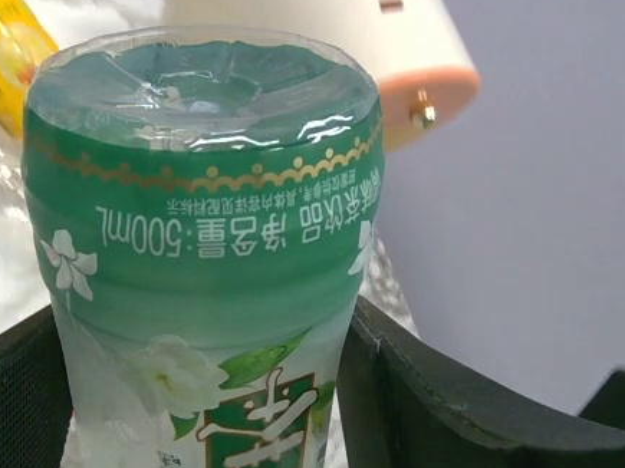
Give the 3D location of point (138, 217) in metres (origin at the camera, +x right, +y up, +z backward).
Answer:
(-0.022, 0.002, -0.077)

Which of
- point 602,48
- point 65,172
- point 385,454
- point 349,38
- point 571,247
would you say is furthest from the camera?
point 571,247

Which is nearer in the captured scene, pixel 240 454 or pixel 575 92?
pixel 240 454

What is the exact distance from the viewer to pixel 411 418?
8.7 centimetres

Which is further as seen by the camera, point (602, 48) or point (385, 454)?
point (602, 48)

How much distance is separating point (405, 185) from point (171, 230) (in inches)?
31.03

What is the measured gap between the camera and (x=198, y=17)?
0.513m

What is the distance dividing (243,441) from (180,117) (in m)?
0.056

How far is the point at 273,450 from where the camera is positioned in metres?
0.109

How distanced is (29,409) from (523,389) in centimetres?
78.3

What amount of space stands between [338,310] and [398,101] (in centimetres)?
41.0

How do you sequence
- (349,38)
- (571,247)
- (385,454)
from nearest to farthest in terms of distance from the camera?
(385,454)
(349,38)
(571,247)

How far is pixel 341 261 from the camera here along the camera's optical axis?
0.299 ft

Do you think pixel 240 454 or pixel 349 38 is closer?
pixel 240 454

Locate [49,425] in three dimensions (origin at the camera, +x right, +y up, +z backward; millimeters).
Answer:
(-52, -38, -117)

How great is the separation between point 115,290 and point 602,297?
751 millimetres

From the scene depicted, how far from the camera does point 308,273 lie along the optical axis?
0.286ft

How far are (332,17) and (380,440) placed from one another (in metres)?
0.402

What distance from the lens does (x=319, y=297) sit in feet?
0.305

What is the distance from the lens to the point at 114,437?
10.6 cm

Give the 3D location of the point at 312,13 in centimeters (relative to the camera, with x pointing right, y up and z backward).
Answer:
(-0.1, 16.2, -45.9)

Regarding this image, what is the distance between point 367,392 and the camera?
113mm

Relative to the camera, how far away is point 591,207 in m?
0.738
